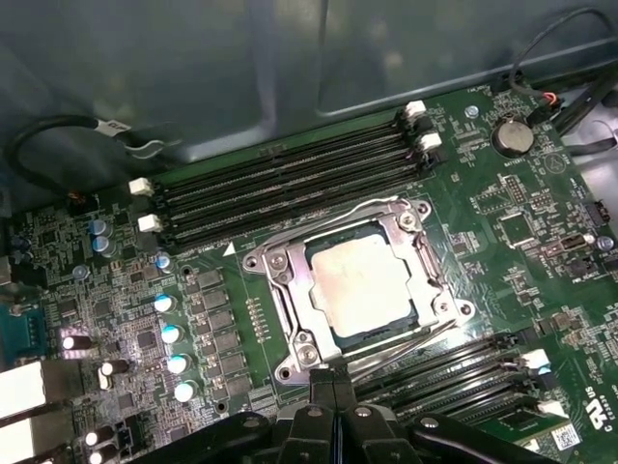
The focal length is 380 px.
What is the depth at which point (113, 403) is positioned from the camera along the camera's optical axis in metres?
0.17

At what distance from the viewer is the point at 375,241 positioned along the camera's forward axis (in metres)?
0.19

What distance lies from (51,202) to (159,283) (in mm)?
73

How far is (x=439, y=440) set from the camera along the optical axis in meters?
0.10

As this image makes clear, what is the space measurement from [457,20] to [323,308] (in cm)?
14.5

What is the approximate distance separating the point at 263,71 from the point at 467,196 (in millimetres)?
125

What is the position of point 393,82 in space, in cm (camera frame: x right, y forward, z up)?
(4.6, 20.2, 8.1)

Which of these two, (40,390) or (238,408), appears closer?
(40,390)

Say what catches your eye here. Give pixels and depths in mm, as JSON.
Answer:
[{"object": "locking levers", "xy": [423, 339], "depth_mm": 184}, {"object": "cpu cover", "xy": [418, 275], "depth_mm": 189}]

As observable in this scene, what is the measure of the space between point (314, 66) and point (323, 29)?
2.0 cm

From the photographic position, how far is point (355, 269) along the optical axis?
18.6 cm

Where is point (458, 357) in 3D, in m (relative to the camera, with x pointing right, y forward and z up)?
(0.072, 0.182, -0.058)

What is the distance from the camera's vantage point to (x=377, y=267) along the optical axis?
18.7 centimetres

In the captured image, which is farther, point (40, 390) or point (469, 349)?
point (469, 349)

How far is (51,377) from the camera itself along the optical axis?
15.5cm

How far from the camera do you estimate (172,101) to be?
0.542ft

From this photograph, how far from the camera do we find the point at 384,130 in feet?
0.69

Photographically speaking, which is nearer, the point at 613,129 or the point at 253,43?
the point at 253,43
